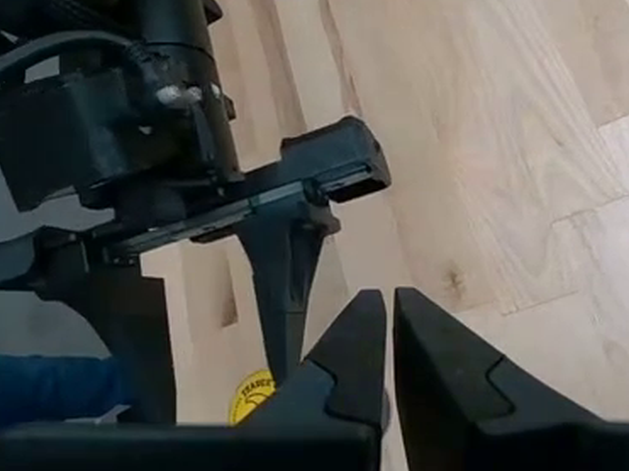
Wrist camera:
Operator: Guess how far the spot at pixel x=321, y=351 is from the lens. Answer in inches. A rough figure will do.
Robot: Depth: 3 inches.
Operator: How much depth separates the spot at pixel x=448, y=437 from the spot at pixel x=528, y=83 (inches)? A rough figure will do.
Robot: My estimate is 11 inches.
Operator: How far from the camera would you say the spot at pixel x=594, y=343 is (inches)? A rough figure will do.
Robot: It's roughly 12 inches from the lens.
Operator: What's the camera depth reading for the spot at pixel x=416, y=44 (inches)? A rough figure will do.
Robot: It's roughly 16 inches from the lens.
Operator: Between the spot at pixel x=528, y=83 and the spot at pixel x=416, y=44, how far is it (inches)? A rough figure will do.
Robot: I get 4 inches.
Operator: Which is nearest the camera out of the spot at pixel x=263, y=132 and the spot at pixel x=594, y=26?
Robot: The spot at pixel x=594, y=26 is closer to the camera.
